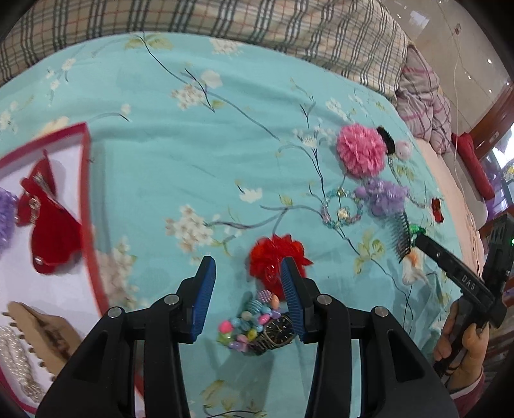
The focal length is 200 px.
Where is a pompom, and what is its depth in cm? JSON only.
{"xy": [361, 147], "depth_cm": 23.3}
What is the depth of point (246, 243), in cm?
19.1
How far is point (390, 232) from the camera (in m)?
0.230
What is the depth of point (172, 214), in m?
0.173
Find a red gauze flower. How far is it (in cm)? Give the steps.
Pixel: (266, 256)
Edges: (261, 281), (296, 240)
Apparent size = √((296 − 261)² + (281 − 240)²) = 54 px
True size ≈ 5.0 cm
Depth = focal length × true size / apparent size = 200 × 5.0 / 54 = 18.5 cm
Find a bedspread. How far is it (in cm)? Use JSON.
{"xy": [213, 147], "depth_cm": 21.9}
